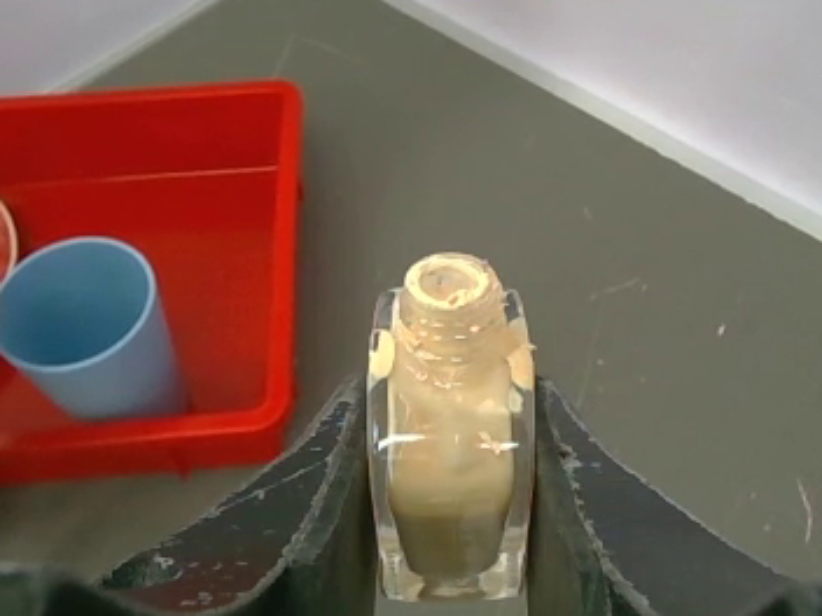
Input: Which one is physically more compact, the blue cup or the bottle?
Output: the bottle
Input: Toward the bottle: must the blue cup shift left or right in the frame?
Output: right
Input: In the image, to move the red tray at (183,171) to the bottle, is the direction down or up?
Output: down
Input: in the photo, does the blue cup have to go down or up to get to the red tray at (183,171)?
Output: up
Input: relative to the red tray at (183,171), is the bottle left or right in the picture?
Output: right
Input: Tell me whether the blue cup has to head closer to the camera or farther from the camera to reach the bottle.
Output: closer
